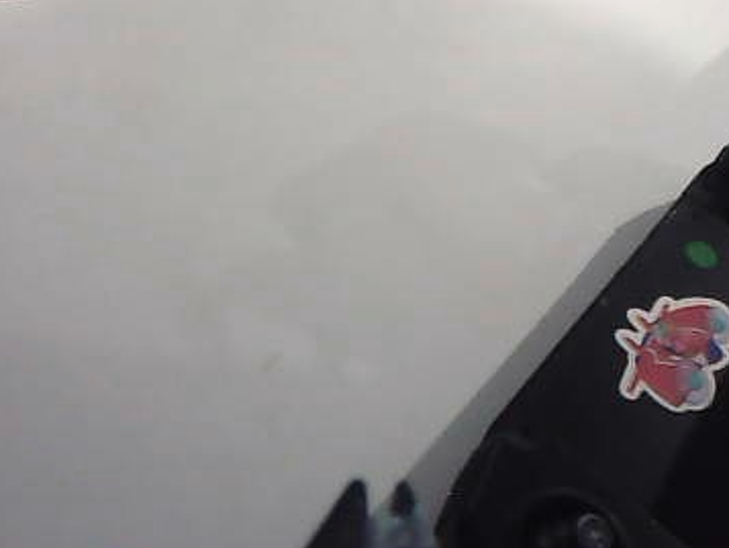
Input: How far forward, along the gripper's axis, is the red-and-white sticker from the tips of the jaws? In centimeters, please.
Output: approximately 17.0 cm
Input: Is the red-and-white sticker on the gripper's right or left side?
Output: right
